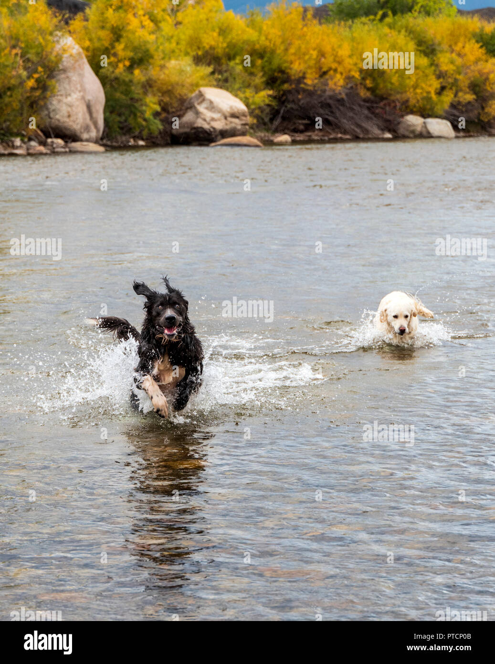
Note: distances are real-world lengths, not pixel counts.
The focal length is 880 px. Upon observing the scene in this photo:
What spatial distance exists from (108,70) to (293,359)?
43437 mm

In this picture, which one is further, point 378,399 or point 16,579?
point 378,399

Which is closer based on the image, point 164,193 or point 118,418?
point 118,418

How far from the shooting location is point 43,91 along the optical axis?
44.0 metres

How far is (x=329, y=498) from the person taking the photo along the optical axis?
235 inches

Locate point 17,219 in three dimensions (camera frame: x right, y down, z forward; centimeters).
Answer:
(-534, -263, 2053)

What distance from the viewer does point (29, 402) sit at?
824cm

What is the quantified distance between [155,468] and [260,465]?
0.78 metres

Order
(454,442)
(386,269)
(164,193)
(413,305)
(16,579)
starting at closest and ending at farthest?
(16,579) < (454,442) < (413,305) < (386,269) < (164,193)

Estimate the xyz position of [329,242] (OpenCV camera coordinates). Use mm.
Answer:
(1636, -1774, 17578)

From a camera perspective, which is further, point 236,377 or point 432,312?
point 432,312

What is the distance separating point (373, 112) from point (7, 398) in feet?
195

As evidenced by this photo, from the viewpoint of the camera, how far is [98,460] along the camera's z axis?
673 cm

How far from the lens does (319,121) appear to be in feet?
192

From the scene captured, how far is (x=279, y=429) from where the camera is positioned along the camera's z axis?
746 centimetres

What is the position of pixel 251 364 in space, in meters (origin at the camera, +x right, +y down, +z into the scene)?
(0.05, 0.35, 9.51)

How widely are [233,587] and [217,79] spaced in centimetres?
5845

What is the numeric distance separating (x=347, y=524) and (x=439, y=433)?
6.51 feet

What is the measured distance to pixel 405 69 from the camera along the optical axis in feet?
219

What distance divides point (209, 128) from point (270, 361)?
134 ft

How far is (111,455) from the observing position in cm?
685

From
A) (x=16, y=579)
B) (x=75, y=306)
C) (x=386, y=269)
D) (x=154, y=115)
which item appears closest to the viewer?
(x=16, y=579)

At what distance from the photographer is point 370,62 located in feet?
214
